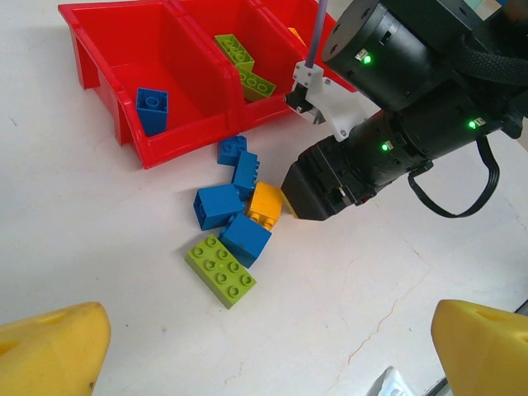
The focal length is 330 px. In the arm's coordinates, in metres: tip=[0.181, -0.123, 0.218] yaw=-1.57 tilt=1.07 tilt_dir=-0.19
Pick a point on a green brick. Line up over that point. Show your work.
Green brick: at (220, 269)
Spot straight below the gripper: (185, 378)
Error right in the picture ≈ 0.018 m
Error up in the picture ≈ 0.086 m
Picture right, in the arm's axes = (cos(yaw), sin(yaw)) = (cos(-1.57), sin(-1.57)) = (0.001, -1.000)
Picture up, in the arm's axes = (-sin(yaw), cos(yaw)) = (1.000, 0.001)
Move = error right × picture right + error up × picture up = 0.018 × (0.001, -1.000) + 0.086 × (1.000, 0.001) = (0.086, -0.018) m
New position = tip + move = (0.181, -0.123) + (0.086, -0.018) = (0.267, -0.141) m
Length of the move = √(0.086² + (-0.018)²) = 0.088 m
Already lined up (within 0.02 m)? 0.088 ≥ 0.02, so no
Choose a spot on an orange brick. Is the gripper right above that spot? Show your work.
Orange brick: at (268, 203)
Spot straight below the gripper: (185, 378)
Error right in the picture ≈ 0.060 m
Error up in the picture ≈ 0.158 m
Picture right, in the arm's axes = (cos(yaw), sin(yaw)) = (cos(-1.57), sin(-1.57)) = (0.001, -1.000)
Picture up, in the arm's axes = (-sin(yaw), cos(yaw)) = (1.000, 0.001)
Move = error right × picture right + error up × picture up = 0.060 × (0.001, -1.000) + 0.158 × (1.000, 0.001) = (0.158, -0.060) m
New position = tip + move = (0.181, -0.123) + (0.158, -0.060) = (0.339, -0.183) m
Length of the move = √(0.158² + (-0.060)²) = 0.169 m
Lined up (within 0.02 m)? 0.169 ≥ 0.02, so no
